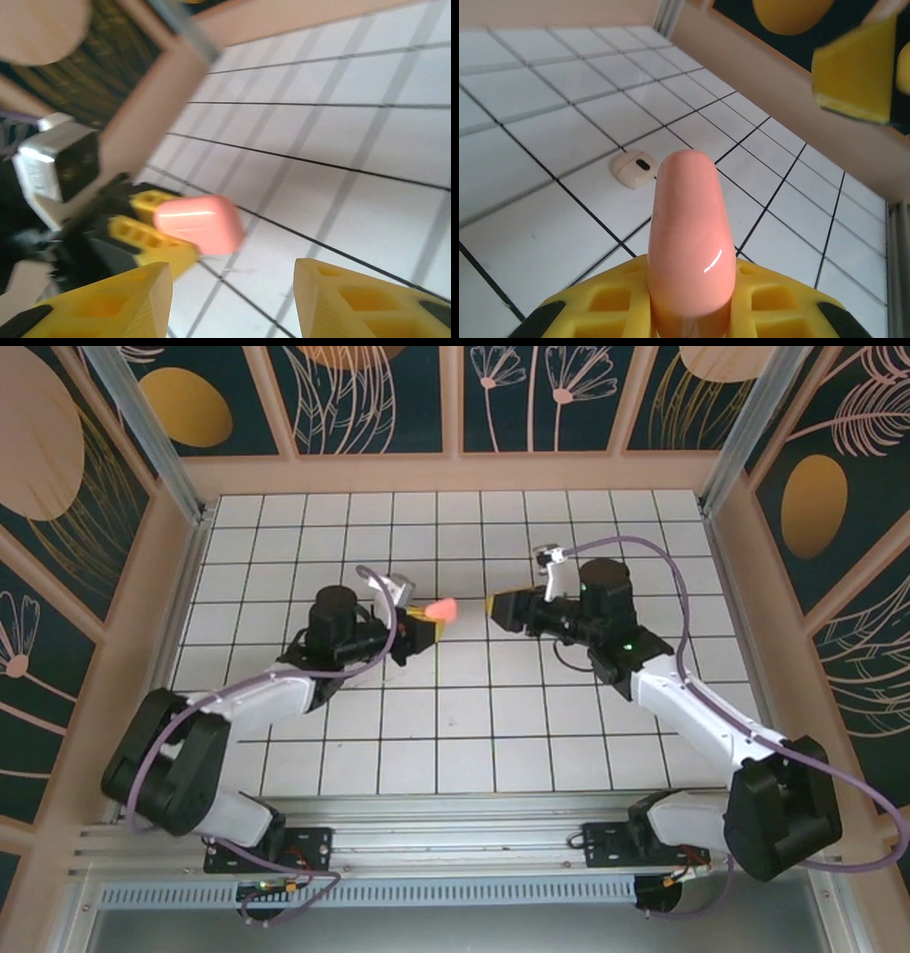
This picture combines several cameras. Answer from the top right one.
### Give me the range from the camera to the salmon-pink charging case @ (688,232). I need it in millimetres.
The depth is 65 millimetres.

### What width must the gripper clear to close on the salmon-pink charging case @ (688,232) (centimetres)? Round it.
Roughly 2 centimetres.

